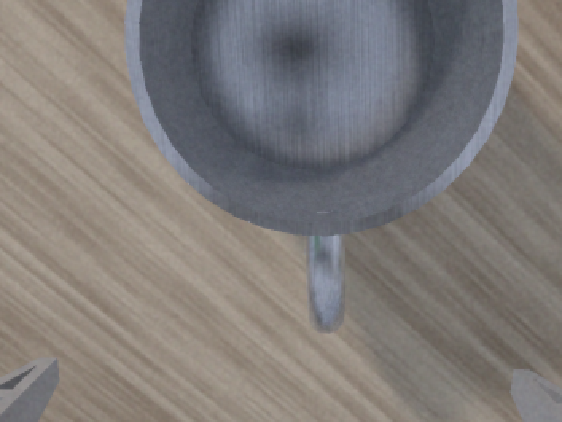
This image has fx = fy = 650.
**Is point 452,389 out past 10 centimeters from the camera? True or false?**
true

**In terms of depth, which comes first from the camera: point 153,406 or the mug located at 320,43?**
mug located at 320,43

**Give me the depth of point 124,367. Use cm.**
23.9

**Does point 23,93 fall at a range of less than 10 centimeters from the camera? True or false?**
false

**I'd like the distance from the camera to point 338,201. Use cm.**
16.7

